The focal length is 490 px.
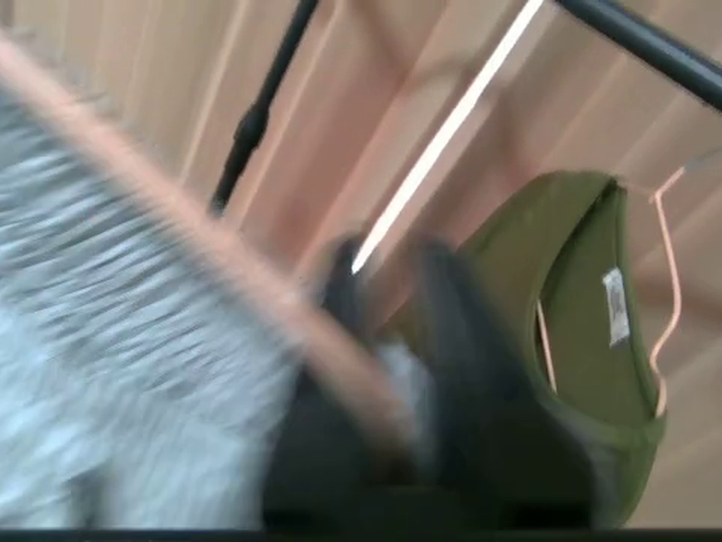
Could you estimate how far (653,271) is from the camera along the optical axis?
52.2 centimetres

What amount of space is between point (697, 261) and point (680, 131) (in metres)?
0.134

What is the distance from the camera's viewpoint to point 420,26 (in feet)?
1.772

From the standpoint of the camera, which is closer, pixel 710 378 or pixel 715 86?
pixel 715 86

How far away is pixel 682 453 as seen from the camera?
0.586 meters

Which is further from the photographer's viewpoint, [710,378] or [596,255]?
[710,378]

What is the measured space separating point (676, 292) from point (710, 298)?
0.034 meters

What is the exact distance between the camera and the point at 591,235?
39.5 centimetres

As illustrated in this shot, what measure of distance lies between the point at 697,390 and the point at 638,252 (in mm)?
178

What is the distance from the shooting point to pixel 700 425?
0.562 metres

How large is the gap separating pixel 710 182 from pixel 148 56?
82.2cm

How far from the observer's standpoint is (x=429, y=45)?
1.817 feet

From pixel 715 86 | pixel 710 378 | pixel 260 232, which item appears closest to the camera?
pixel 715 86

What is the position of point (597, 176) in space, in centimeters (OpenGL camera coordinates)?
(19.9, 7.9, -41.2)

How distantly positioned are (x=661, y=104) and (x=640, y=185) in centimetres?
7.9

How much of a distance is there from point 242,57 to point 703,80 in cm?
60.1

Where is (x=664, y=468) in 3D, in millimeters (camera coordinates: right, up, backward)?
(380, -248, -610)

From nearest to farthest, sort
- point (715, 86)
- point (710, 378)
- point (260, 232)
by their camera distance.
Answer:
point (715, 86), point (710, 378), point (260, 232)

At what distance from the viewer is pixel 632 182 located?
49.7cm

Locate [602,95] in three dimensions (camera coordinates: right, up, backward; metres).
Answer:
(0.238, 0.173, -0.481)

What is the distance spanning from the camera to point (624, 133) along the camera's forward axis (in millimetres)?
484

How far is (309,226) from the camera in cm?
75.1
